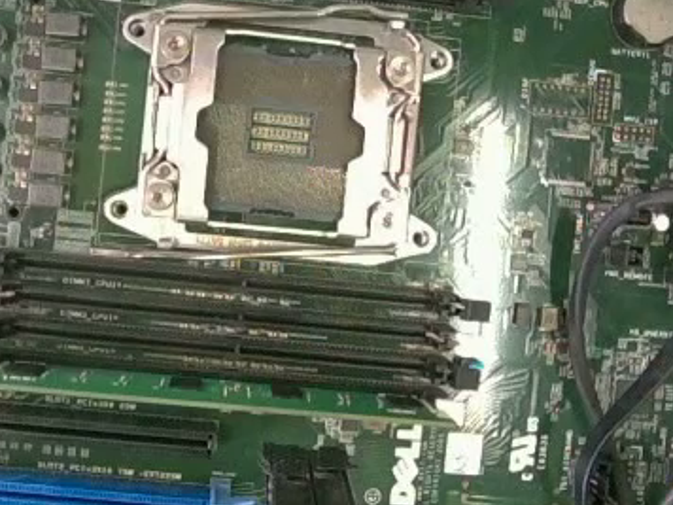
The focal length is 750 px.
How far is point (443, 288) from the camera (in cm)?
23.4
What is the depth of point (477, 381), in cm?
22.0
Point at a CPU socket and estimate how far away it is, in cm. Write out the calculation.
Pixel: (282, 112)
Endpoints: (143, 121), (415, 138)
Apparent span = √((415 - 143)² + (138 - 121)²) = 273 px
True span ≈ 8.4 cm
Depth = focal length × true span / apparent span = 750 × 8.4 / 273 = 23.1 cm
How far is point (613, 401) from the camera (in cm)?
23.6
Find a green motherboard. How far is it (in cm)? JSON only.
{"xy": [577, 101], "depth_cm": 23.8}
